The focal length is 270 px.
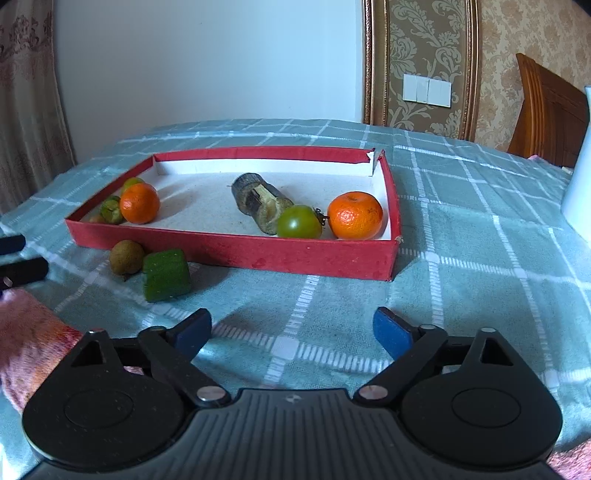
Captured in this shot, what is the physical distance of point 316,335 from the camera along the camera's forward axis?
15.3cm

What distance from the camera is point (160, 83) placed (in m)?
0.792

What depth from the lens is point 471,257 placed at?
7.93 inches

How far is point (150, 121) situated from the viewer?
87.4cm

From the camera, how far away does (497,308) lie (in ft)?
0.508

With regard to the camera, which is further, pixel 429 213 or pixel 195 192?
pixel 195 192

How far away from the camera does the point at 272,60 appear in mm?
753

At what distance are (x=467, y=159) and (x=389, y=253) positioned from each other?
0.387 meters

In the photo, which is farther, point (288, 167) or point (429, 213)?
point (288, 167)

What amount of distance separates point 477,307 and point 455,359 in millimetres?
107

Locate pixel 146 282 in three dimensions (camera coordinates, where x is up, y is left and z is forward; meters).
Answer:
(-0.024, 0.095, 0.161)

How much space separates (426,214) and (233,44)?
84.7 centimetres

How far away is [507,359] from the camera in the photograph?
0.061 meters

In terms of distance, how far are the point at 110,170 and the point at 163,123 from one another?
56.5 cm

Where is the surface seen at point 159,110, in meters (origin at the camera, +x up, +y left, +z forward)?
(0.499, 0.489, 0.852)

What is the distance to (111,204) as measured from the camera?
0.810ft

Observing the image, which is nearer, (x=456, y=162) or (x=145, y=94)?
(x=456, y=162)

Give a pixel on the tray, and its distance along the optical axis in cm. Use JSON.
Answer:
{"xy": [240, 251], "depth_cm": 18.7}

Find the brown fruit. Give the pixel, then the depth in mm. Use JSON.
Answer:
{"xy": [126, 257], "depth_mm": 186}
